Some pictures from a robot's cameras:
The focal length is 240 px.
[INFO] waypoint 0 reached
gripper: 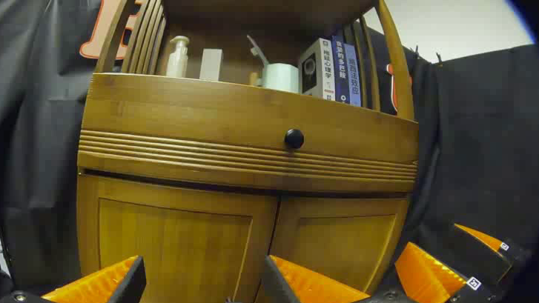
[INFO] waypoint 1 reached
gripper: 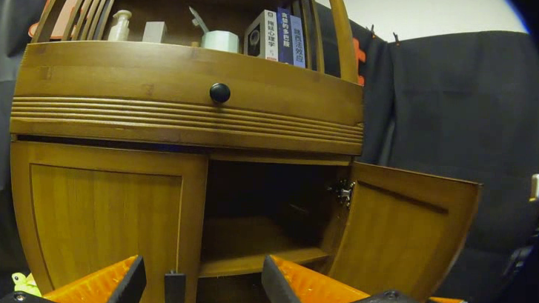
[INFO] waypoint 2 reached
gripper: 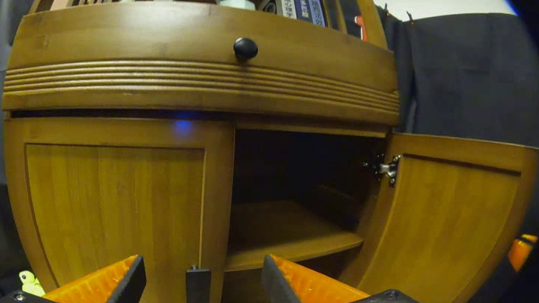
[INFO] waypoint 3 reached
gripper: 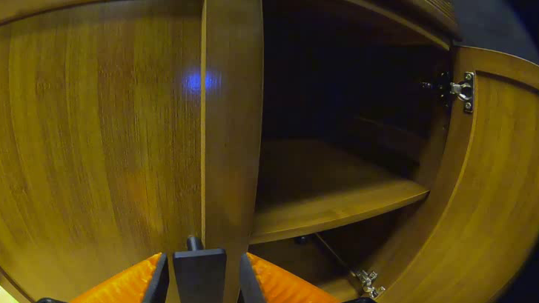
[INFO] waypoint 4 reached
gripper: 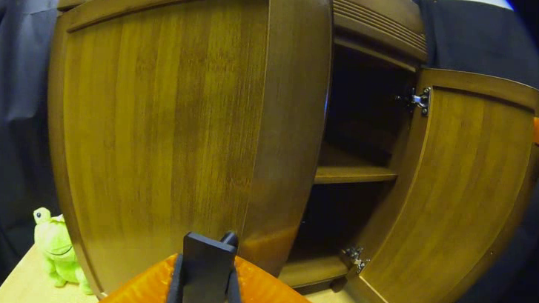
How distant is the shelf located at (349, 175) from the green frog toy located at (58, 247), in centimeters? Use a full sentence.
Taking depth into account, the green frog toy located at (58, 247) and the shelf located at (349, 175) are 52 cm apart.
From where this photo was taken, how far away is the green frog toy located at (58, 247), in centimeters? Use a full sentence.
From the lens, the green frog toy located at (58, 247) is about 27 cm away.
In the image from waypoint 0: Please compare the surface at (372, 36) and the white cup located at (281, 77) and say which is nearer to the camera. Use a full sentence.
Measured from the camera, the closer of the surface at (372, 36) and the white cup located at (281, 77) is the white cup located at (281, 77).
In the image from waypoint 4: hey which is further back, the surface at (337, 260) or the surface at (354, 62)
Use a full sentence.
Ranking the surface at (337, 260) and the surface at (354, 62) by depth, the farther comes out as the surface at (337, 260).
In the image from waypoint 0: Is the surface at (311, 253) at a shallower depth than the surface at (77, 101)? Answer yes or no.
yes
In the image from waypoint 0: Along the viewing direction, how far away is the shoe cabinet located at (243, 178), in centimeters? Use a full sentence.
The shoe cabinet located at (243, 178) appears at a camera distance of 28 cm.
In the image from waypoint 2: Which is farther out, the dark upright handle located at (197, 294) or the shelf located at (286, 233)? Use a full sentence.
Measured from the camera, the farther of the dark upright handle located at (197, 294) and the shelf located at (286, 233) is the shelf.
